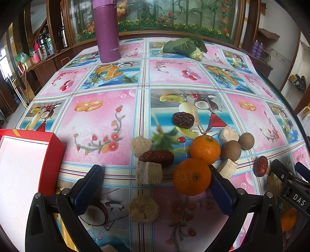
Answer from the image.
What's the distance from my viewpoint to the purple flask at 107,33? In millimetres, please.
approx. 212 millimetres
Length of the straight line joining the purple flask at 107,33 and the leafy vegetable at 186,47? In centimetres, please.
approx. 22.5 centimetres
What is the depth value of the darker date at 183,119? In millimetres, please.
approx. 137 millimetres
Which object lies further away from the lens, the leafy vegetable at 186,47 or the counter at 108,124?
the leafy vegetable
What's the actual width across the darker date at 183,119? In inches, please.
approx. 1.1 inches
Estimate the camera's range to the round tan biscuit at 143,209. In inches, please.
approx. 3.1 inches
